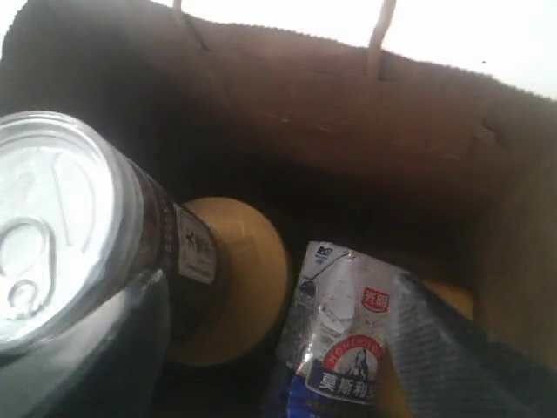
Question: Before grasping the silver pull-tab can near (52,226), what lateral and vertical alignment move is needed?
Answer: Left: 2.4 inches and up: 0.8 inches.

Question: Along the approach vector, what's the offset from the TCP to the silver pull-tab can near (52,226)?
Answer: Approx. 0.3 inches.

